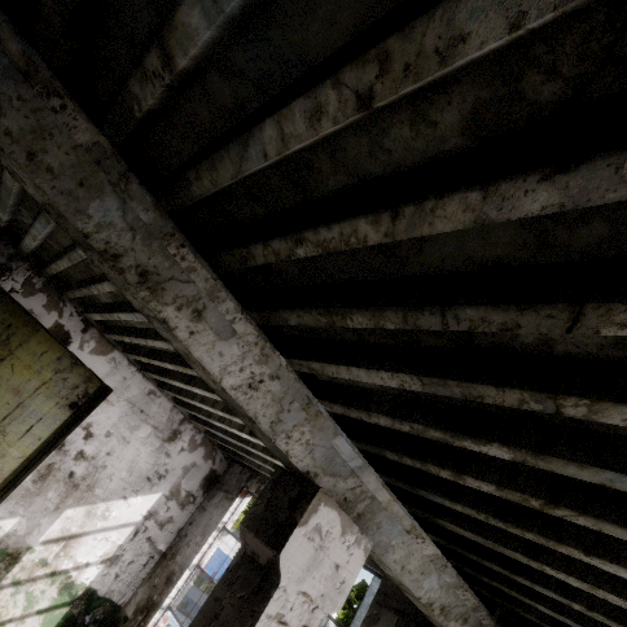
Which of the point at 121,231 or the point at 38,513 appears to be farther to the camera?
the point at 38,513

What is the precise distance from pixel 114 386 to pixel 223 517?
3.42 meters

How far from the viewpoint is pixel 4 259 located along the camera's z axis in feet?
22.3

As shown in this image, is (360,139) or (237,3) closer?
(237,3)

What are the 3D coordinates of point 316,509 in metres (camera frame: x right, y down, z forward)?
(0.01, 1.45, 3.18)

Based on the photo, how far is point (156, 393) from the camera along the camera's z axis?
337 inches

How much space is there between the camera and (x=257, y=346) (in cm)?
282

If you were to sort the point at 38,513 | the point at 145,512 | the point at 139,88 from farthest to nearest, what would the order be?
the point at 145,512, the point at 38,513, the point at 139,88

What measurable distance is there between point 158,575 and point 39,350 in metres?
4.96

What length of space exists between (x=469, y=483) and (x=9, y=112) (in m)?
3.60

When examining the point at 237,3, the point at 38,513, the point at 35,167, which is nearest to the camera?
the point at 237,3

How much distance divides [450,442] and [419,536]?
1.66 m

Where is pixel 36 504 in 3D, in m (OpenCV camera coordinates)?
(-4.88, 3.34, 7.20)

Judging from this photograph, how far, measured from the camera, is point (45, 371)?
7.49m

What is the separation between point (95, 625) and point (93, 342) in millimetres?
5248

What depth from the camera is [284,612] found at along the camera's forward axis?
2987 mm

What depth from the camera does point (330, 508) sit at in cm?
327

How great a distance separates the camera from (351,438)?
12.5 ft

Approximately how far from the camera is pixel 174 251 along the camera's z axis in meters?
2.45

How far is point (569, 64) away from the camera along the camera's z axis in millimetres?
1132

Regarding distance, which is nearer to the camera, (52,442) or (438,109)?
(438,109)

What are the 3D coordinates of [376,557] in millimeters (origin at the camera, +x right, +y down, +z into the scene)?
(554, 2209, 3967)

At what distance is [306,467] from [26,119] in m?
2.89
